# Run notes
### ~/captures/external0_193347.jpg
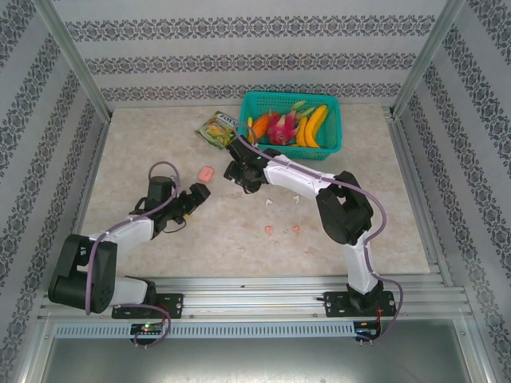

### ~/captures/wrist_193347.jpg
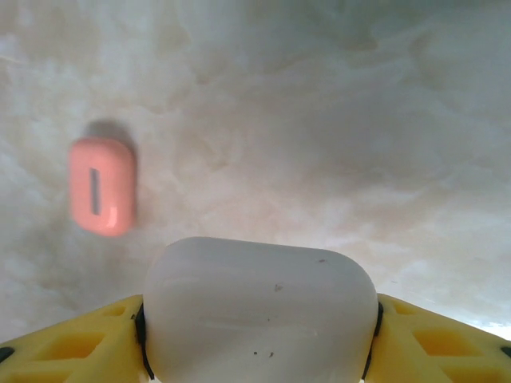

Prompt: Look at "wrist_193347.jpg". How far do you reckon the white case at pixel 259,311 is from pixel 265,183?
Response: ~0.092 meters.

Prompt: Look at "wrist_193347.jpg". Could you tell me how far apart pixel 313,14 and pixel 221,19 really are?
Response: ~0.046 meters.

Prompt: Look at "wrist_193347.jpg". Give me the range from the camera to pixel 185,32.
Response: ~0.161 meters.

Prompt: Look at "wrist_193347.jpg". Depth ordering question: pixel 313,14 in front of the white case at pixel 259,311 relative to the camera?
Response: No.

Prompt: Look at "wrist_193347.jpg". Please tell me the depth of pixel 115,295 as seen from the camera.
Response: ~0.222 meters.

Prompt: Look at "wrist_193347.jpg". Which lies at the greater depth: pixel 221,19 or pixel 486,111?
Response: Pixel 221,19.

